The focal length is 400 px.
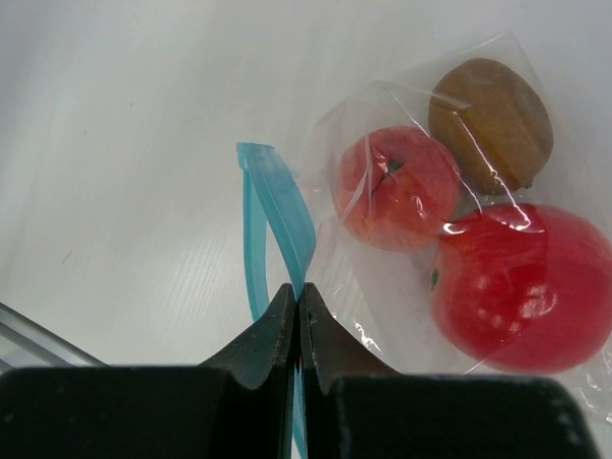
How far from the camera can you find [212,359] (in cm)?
7.9

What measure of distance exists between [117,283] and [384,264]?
0.206 meters

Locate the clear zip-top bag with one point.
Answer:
[410, 284]

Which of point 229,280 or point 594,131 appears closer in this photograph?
point 594,131

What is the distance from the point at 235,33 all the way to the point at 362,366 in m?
0.271

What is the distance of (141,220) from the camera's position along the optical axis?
0.993 feet

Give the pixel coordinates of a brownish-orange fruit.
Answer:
[491,122]

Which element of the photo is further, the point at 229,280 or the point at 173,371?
the point at 229,280

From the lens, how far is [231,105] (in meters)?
0.282

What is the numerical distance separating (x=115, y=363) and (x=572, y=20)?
0.381 meters

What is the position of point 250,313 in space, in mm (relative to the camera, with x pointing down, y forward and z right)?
(58, 274, -39)

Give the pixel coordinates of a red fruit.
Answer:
(527, 290)

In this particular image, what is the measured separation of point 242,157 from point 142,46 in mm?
131

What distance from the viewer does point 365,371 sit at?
7.3 centimetres

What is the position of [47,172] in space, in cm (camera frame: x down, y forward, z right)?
(-4.8, 33.2, -21.7)

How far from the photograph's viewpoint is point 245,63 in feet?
0.917

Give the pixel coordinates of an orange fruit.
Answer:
(395,187)

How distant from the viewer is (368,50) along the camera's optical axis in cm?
25.4

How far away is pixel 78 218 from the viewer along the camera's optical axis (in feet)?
1.054

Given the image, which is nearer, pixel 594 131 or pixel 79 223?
pixel 594 131

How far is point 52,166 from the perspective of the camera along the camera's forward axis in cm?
33.1
